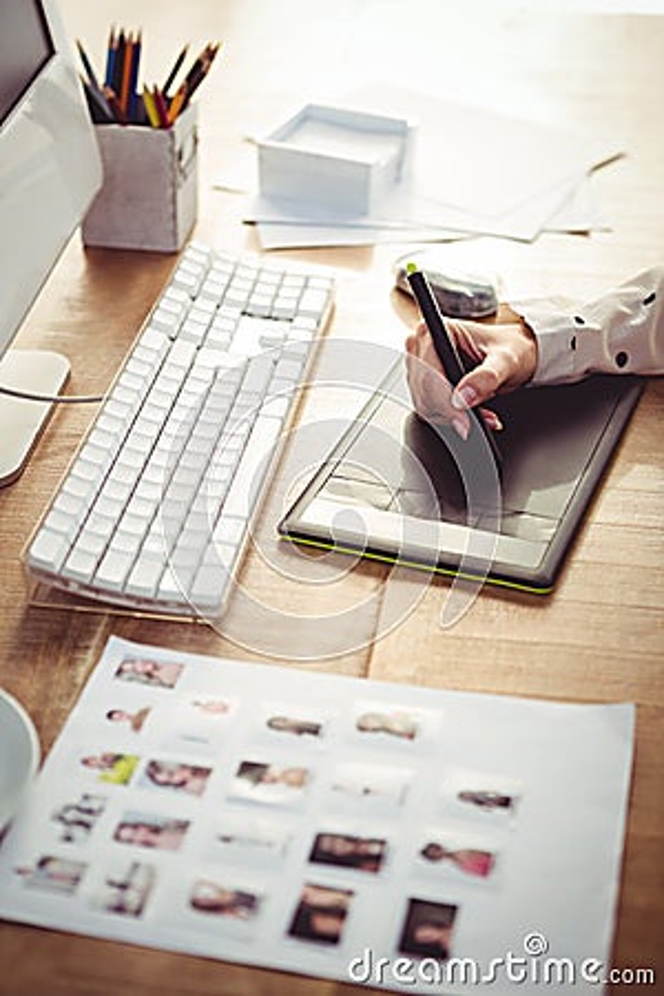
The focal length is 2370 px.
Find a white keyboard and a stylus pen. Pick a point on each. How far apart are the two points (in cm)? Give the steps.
White keyboard: at (184, 439), depth ≈ 177.6 cm
Stylus pen: at (445, 346), depth ≈ 182.4 cm
Gap in the image plane ≈ 21.1 cm
Depth gap = 182.4 − 177.6 = 4.8 cm
Total distance = √(gap in the image plane² + depth gap²) = √(21.1² + 4.8²) = 21.6 cm
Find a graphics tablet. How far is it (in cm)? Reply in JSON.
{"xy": [465, 485], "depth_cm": 175.0}
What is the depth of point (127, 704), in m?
1.567
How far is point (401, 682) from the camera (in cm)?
158.7
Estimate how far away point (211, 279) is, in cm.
200.6
